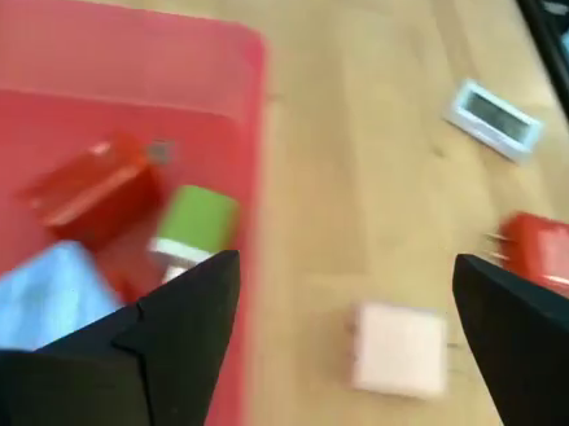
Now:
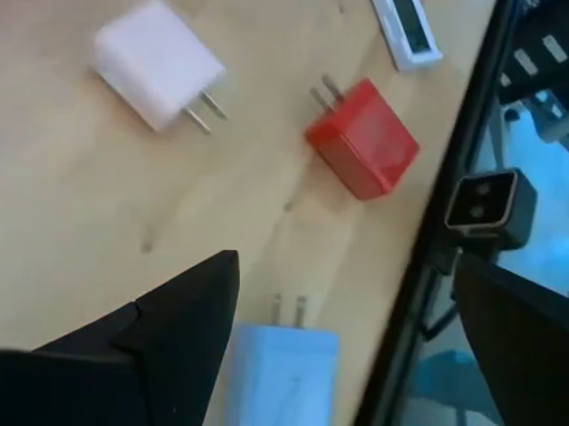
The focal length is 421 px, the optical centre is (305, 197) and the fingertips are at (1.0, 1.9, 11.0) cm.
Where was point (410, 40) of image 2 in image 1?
[507, 133]
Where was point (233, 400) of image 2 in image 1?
out of view
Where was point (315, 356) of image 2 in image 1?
out of view
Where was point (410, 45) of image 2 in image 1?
[511, 137]
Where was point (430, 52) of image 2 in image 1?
[530, 127]
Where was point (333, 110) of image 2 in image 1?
[510, 259]
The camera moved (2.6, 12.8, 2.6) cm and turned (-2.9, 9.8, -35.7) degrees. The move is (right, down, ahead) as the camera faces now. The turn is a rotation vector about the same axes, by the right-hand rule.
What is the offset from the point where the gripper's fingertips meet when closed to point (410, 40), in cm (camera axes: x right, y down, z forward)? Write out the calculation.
In image 1: (507, 133)
Lens distortion: small
With the camera's turn undone = (507, 133) rotated by (2.9, -9.8, 35.7) degrees = (434, 218)
Shift in y = 218 - 40 = 178 px
Pixels from centre = 218 - 197 = 21 px
Depth = (focal length * move down - pixels from centre * move ahead) / shift = (421 * 12.8 - 21 * 2.6) / 178 = (5388.8 - 54.6) / 178 = 5334.2 / 178 = 30.0 cm
Right of the camera = (x - centre x) * depth / focal length = (410 - 305) * 30.0 / 421 = 7.5 cm
Down from the camera = (y - centre y) * depth / focal length = (40 - 197) * 30.0 / 421 = -11.2 cm
From the fingertips = (right, down, depth) - fingertips = (7.5, -11.2, 30.0) - (1.0, 1.9, 11.0) = (6.5, -13.1, 19.0) cm
Would the fingertips close on that exact spot? no
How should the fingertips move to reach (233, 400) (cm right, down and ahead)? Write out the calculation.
In image 1: out of view, so can't triangulate
Estimated depth ~ 18.1 cm
Right of the camera = (x - centre x) * depth / focal length = (233 - 305) * 18.1 / 421 = -3.1 cm
Down from the camera = (y - centre y) * depth / focal length = (400 - 197) * 18.1 / 421 = 8.7 cm
From the fingertips = (right, down, depth) - fingertips = (-3.1, 8.7, 18.1) - (1.0, 1.9, 11.0) = (-4.1, 6.8, 7.1) cm
Would the fingertips close on that exact spot? no
